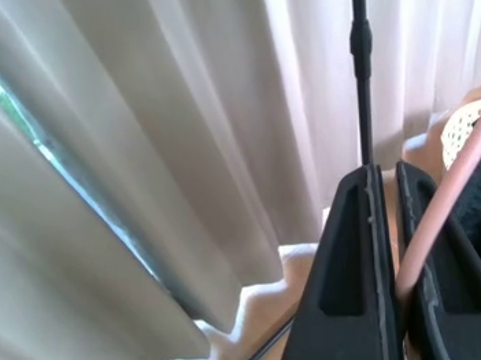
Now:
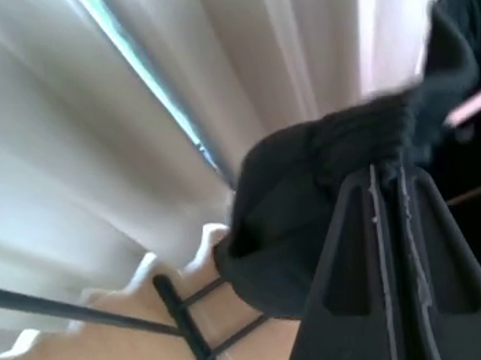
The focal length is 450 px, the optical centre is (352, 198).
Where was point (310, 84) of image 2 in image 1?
[256, 191]
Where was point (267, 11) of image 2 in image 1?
[198, 108]
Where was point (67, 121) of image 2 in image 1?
out of view
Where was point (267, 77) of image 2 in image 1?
[209, 181]
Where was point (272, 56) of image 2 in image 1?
[210, 157]
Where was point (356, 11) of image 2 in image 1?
[287, 107]
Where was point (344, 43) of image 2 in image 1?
[282, 141]
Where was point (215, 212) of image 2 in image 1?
[173, 347]
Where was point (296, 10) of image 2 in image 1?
[229, 115]
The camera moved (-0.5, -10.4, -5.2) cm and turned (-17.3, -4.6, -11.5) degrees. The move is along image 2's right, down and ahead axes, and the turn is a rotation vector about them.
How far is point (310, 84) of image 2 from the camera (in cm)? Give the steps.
Match in image 1: (256, 191)
Lens distortion: small
Corrected for the turn = (256, 191) rotated by (17.3, 4.6, 11.5) degrees = (306, 35)
Shift in y = 35 − 84 = -49 px
Pixels from centre = 35 − 198 = -163 px
Depth = (focal length × move down − pixels from centre × move ahead) ÷ shift = (450 × (-10.4) − (-163) × (-5.2)) ÷ (-49) = (-4680 − 847.6) ÷ (-49) = -5527.6 ÷ (-49) = 112.8 cm
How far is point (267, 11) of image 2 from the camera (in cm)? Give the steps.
Match in image 1: (198, 108)
Lens distortion: small
Corrected for the turn = (198, 108) rotated by (17.3, 4.6, 11.5) degrees = (258, -72)
Shift in y = -72 − 11 = -83 px
Pixels from centre = -72 − 198 = -270 px
Depth = (focal length × move down − pixels from centre × move ahead) ÷ shift = (450 × (-10.4) − (-270) × (-5.2)) ÷ (-83) = (-4680 − 1404) ÷ (-83) = -6084 ÷ (-83) = 73.3 cm
